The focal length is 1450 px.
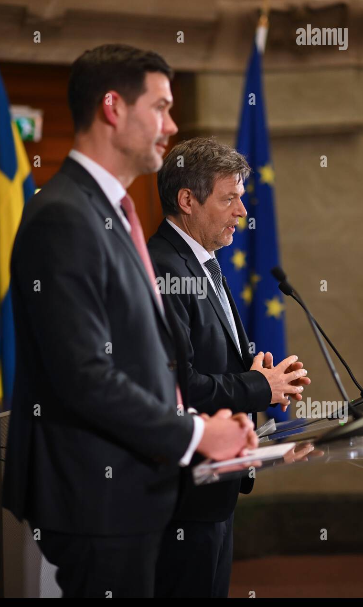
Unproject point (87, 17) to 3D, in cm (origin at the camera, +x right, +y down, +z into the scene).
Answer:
(-52, -157, 799)

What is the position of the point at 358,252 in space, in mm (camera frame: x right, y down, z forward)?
(1117, -320, 9150)

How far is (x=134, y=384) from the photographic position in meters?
2.46

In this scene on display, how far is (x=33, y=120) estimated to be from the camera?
8.28 meters

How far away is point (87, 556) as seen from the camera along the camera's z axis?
255cm

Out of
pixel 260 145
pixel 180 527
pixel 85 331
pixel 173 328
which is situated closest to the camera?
pixel 85 331

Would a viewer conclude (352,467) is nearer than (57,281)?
No

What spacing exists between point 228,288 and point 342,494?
487cm

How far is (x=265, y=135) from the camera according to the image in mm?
8199

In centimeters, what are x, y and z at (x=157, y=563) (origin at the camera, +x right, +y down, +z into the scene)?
(-6, 65, 366)

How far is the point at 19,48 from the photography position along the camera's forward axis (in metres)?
8.00

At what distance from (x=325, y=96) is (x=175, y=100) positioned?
0.93m

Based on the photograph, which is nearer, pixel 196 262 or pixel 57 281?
pixel 57 281

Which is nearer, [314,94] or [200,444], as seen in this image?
[200,444]

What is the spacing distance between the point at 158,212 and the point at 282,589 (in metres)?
2.43

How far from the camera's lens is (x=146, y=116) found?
2654 mm

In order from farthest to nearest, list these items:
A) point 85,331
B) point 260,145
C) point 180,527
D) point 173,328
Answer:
1. point 260,145
2. point 180,527
3. point 173,328
4. point 85,331

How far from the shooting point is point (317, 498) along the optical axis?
9.09 m

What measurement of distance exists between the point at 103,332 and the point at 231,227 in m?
1.78

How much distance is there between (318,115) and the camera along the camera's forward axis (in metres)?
8.95

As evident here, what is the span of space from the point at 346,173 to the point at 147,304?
663 cm

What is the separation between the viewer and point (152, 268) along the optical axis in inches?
117

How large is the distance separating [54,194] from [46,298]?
229 mm
